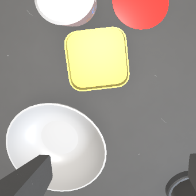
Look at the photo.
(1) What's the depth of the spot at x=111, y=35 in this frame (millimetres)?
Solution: Roughly 348 millimetres.
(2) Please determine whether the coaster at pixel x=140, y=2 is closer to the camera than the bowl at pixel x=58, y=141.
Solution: Yes.
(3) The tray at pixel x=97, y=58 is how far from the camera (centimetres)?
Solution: Roughly 36.1 centimetres.
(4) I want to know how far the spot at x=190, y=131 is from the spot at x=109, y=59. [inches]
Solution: Roughly 8.5 inches.
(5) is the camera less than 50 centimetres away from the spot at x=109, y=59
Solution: Yes.
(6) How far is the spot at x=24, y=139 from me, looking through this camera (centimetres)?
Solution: Roughly 39.0 centimetres.
